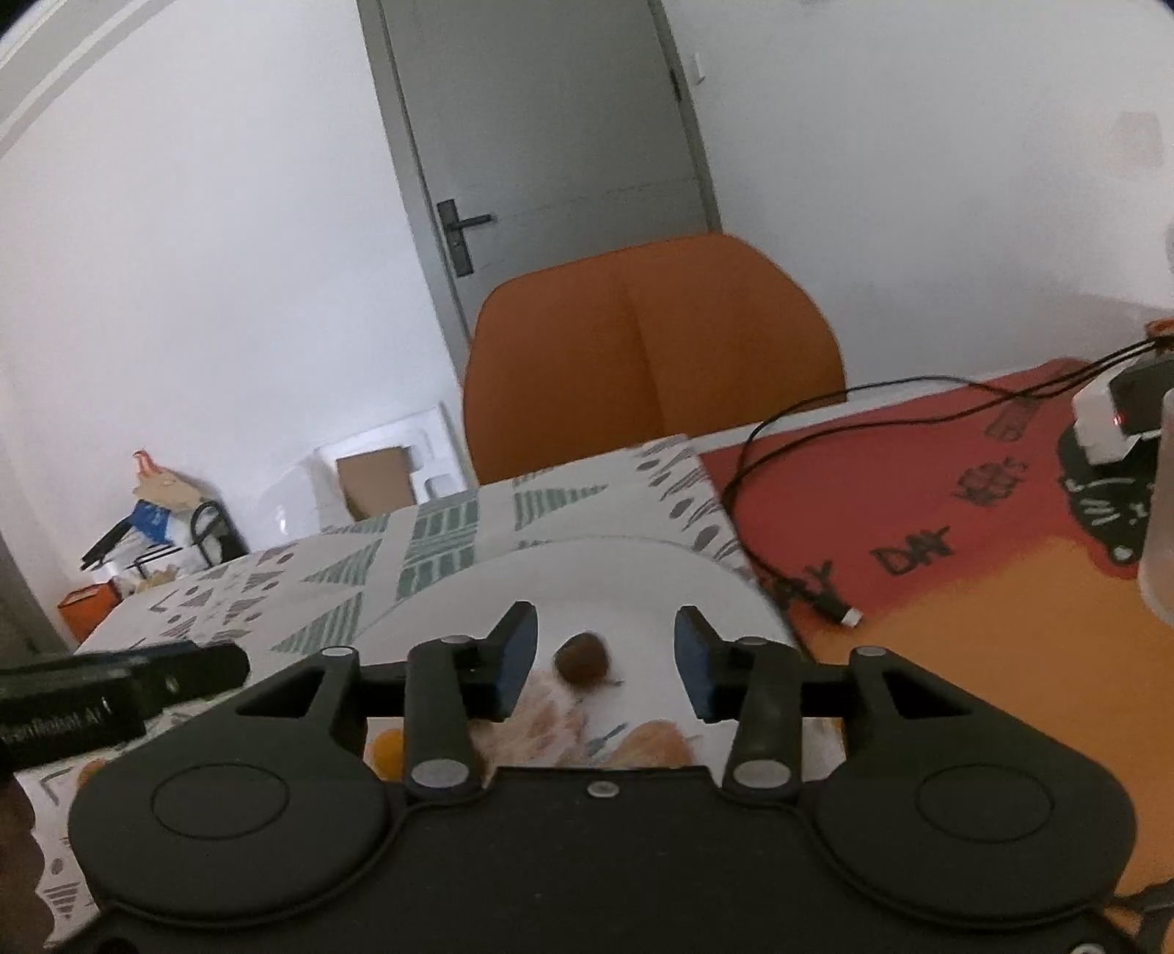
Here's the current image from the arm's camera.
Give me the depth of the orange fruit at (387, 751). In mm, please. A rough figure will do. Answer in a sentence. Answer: In this image, the depth of the orange fruit at (387, 751) is roughly 195 mm.
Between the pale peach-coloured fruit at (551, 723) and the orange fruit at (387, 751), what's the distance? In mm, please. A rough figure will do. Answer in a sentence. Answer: Measured point to point, the pale peach-coloured fruit at (551, 723) and the orange fruit at (387, 751) are 72 mm apart.
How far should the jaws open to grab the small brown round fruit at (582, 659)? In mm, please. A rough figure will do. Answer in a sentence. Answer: The width across the small brown round fruit at (582, 659) works out to 24 mm.
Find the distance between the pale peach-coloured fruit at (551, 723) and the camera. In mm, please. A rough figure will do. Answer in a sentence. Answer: Seen from the camera, the pale peach-coloured fruit at (551, 723) lies at a depth of 195 mm.
